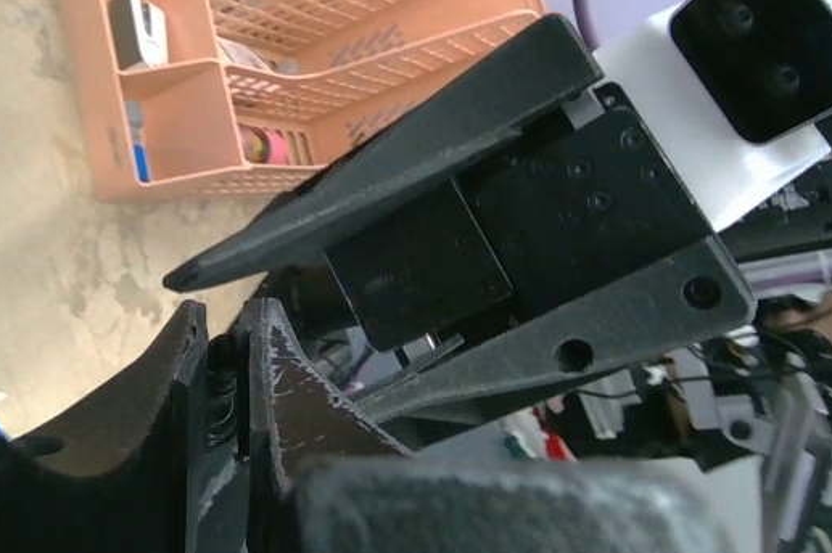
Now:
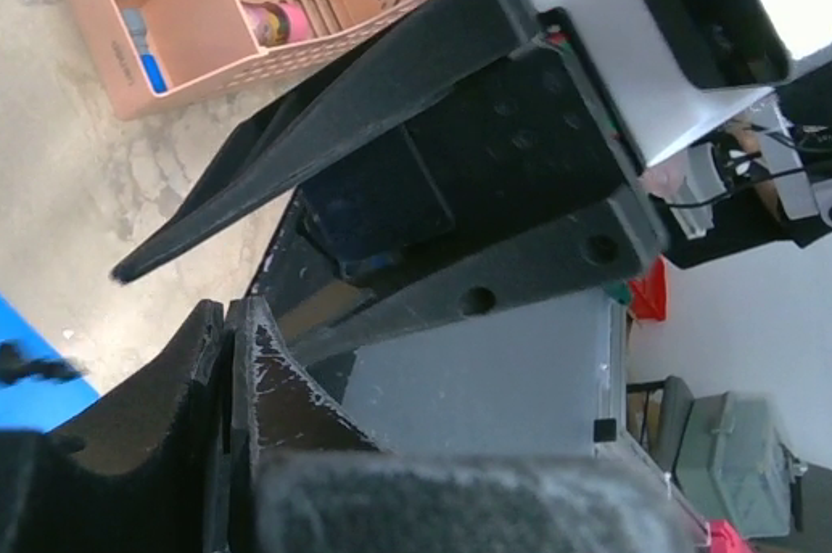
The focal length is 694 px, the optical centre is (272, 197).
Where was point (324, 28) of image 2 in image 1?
[297, 160]
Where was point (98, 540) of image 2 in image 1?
on the gripper
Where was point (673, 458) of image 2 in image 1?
out of view
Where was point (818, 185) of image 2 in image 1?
[722, 399]
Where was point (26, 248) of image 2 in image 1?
out of view
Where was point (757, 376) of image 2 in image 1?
out of view
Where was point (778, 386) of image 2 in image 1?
out of view
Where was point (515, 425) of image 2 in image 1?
out of view
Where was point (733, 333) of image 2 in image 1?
hidden
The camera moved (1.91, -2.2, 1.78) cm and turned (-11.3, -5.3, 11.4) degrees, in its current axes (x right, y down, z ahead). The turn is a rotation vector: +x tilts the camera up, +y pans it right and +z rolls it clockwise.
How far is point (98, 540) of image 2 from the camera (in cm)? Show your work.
Same point in image 1: it moves with the camera, so can't triangulate
Depth by eye ≈ 4.7 cm
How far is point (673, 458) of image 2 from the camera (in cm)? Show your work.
Same point in image 1: out of view, so can't triangulate
Depth by eye ≈ 198.2 cm
